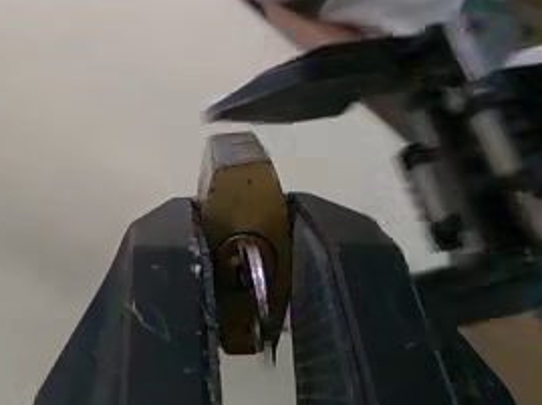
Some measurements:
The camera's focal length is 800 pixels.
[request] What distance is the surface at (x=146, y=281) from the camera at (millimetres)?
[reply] 75
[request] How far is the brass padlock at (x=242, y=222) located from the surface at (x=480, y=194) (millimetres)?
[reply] 129
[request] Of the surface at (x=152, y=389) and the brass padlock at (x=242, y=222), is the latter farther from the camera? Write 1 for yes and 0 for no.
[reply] 1
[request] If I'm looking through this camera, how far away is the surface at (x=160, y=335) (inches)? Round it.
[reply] 3
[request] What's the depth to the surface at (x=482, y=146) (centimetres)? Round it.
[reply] 21
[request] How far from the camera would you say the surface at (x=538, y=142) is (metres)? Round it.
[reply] 0.20
